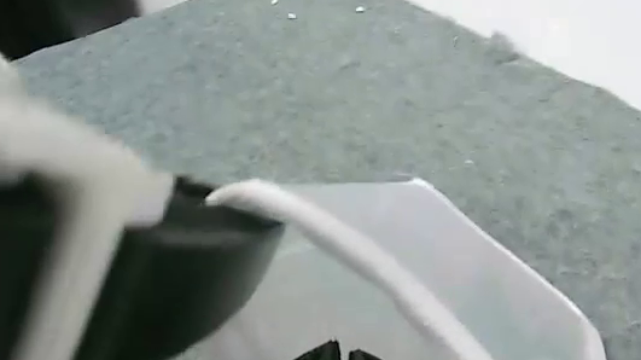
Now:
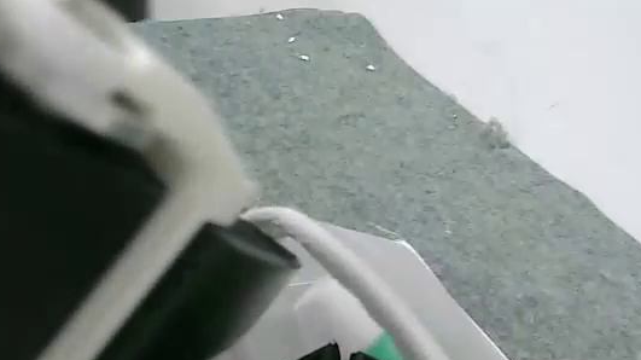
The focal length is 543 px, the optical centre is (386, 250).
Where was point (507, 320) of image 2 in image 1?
[541, 239]
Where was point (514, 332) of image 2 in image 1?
[550, 250]
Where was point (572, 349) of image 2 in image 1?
[613, 254]
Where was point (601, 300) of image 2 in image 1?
[638, 197]
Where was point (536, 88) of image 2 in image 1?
out of view
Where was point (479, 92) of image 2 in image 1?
[477, 6]
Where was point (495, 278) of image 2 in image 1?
[523, 199]
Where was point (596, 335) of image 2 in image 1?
[637, 234]
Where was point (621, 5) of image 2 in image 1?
out of view
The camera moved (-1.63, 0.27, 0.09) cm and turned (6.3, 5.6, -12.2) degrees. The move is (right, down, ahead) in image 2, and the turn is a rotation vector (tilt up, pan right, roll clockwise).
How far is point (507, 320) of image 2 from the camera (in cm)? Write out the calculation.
Same point in image 1: (541, 239)
Lens distortion: small
With the camera's turn undone = (541, 239) rotated by (-6.3, -5.6, 12.2) degrees = (479, 325)
Disparity in x = 479 − 507 = -28 px
Pixels from centre = 479 − 386 = 93 px
Depth = (focal length × move right − pixels from centre × move ahead) / disparity = (543 × (-1.63) − 93 × 0.09) / (-28) = (-885.09 − 8.37) / (-28) = -893.46 / (-28) = 31.9 cm
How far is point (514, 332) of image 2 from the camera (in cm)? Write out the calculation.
Same point in image 1: (550, 250)
Lens distortion: small
With the camera's turn undone = (550, 250) rotated by (-6.3, -5.6, 12.2) degrees = (485, 338)
Disparity in x = 485 − 514 = -29 px
Pixels from centre = 485 − 386 = 99 px
Depth = (focal length × move right − pixels from centre × move ahead) / disparity = (543 × (-1.63) − 99 × 0.09) / (-29) = (-885.09 − 8.91) / (-29) = -894 / (-29) = 30.8 cm
